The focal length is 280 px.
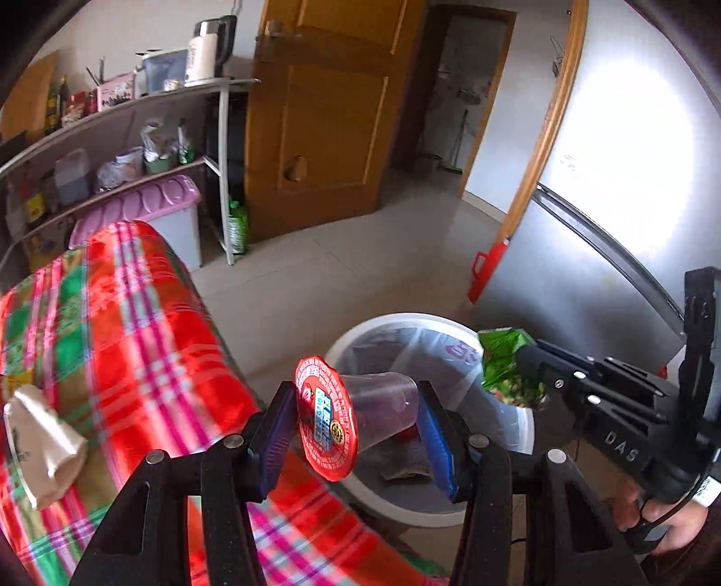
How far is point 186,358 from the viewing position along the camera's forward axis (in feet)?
0.622

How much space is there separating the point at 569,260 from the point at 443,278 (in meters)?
0.848

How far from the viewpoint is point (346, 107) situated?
97.2cm

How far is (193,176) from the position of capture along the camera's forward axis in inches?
39.30

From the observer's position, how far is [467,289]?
4.135ft

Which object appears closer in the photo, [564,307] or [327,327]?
[564,307]

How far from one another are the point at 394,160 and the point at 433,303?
197.3cm

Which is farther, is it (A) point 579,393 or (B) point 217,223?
(B) point 217,223

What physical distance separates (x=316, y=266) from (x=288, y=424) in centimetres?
109.3

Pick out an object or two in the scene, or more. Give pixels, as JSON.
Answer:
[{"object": "clear plastic cup", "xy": [381, 408]}]

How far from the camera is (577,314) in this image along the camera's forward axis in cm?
45.1

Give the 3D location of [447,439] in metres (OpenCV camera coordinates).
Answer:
(0.029, 0.040, 0.079)

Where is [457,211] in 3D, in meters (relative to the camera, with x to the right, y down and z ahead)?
(0.794, -0.829, 1.995)

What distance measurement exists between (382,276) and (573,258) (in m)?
0.830

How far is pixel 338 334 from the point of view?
92.5 cm

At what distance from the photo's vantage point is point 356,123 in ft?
3.511

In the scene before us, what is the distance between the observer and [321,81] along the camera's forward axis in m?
0.812
